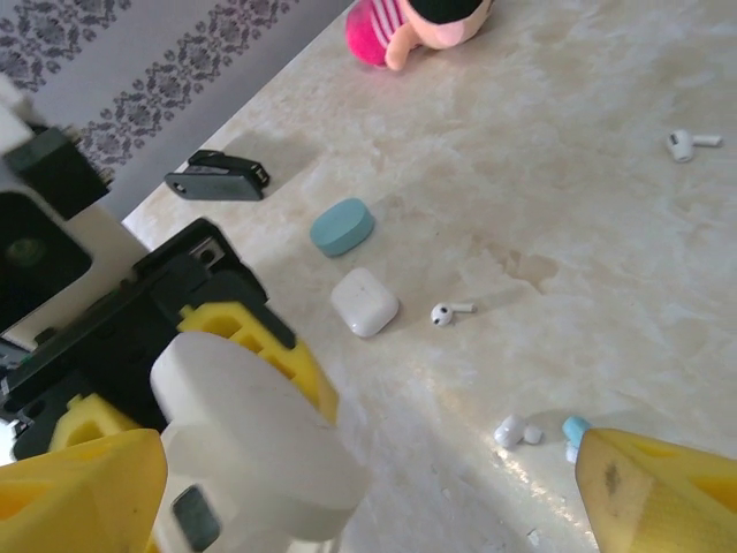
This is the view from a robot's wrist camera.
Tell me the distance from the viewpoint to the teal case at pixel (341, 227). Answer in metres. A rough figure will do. 0.41 metres
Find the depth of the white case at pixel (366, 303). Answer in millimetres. 360 millimetres
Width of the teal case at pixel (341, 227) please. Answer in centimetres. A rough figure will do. 6 centimetres
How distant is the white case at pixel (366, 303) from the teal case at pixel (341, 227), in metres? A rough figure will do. 0.09 metres
